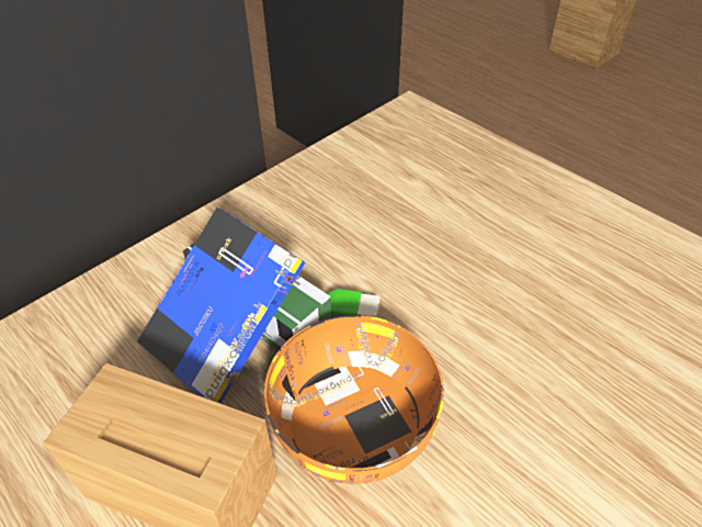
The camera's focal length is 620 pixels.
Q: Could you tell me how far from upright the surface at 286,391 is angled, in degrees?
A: 26 degrees
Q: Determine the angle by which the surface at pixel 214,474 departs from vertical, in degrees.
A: 90 degrees
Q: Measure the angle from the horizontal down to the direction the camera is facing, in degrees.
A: 46 degrees
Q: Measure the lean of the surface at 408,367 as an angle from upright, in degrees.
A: 23 degrees
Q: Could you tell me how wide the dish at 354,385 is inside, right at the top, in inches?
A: 4 inches
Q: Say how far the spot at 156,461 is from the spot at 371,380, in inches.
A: 6 inches
